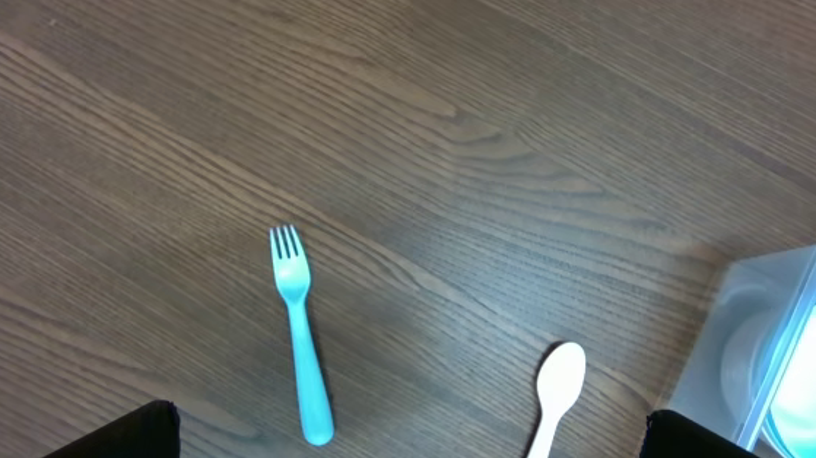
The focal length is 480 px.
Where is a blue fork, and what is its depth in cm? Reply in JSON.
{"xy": [291, 264], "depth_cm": 34.4}
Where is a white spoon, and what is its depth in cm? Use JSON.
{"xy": [561, 375], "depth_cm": 34.7}
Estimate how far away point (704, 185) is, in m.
0.372
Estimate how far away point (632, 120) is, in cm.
37.3
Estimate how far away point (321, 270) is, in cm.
35.3
